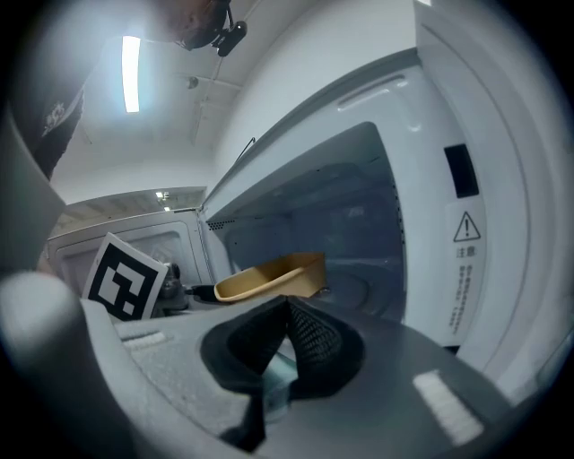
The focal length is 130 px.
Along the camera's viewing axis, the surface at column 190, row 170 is 228 centimeters out.
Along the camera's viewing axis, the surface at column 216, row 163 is 235 centimeters out.
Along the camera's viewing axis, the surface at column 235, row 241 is 31 centimeters out.
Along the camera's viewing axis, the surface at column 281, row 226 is 41 centimeters out.
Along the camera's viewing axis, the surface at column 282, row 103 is 90 centimeters out.
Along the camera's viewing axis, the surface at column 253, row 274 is 24 centimeters out.
